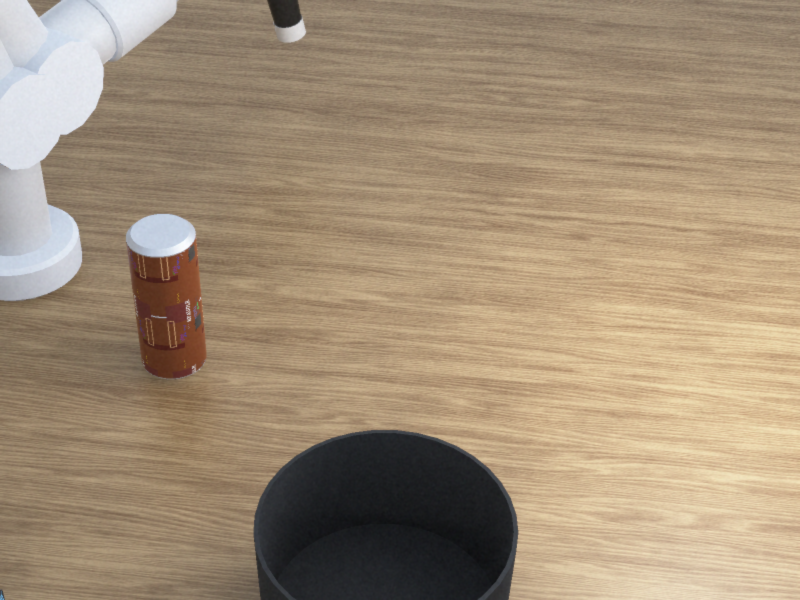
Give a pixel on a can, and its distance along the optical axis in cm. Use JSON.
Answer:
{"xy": [167, 295], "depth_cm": 106.4}

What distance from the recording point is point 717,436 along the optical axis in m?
1.090

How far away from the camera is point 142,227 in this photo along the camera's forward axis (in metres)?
1.060

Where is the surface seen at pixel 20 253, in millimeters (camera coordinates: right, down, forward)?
(-326, -40, 1189)

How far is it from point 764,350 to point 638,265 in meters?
0.146

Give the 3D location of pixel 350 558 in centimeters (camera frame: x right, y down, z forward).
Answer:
(-3.5, 18.4, 98.2)

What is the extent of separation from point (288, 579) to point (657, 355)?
383 millimetres

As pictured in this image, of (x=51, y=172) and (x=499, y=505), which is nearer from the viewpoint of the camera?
(x=499, y=505)

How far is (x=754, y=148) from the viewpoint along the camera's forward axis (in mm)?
1408

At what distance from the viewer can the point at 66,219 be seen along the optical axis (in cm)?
123.1

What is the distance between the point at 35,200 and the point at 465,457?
46.4 centimetres

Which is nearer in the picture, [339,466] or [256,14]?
[339,466]

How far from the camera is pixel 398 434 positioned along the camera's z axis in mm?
952

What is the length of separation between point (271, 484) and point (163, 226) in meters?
0.252

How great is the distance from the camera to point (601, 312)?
3.948 ft

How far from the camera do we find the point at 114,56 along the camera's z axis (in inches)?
47.09

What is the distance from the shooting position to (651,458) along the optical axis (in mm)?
1070
